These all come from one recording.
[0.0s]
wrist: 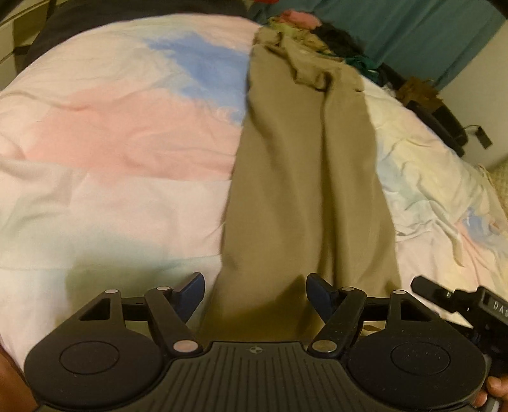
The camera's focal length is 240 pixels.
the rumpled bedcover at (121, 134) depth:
15.8 centimetres
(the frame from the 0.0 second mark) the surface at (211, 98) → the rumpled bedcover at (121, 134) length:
10.3 centimetres
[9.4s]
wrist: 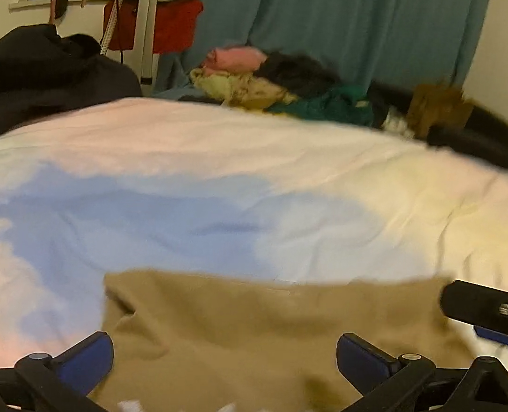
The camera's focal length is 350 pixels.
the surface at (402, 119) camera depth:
152.3 centimetres
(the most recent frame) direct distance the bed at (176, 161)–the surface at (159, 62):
106.3 centimetres
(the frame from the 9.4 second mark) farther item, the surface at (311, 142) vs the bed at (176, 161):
the surface at (311, 142)
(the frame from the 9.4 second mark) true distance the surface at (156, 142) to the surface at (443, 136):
106.6 centimetres
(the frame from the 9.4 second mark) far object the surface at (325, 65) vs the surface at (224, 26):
the surface at (325, 65)
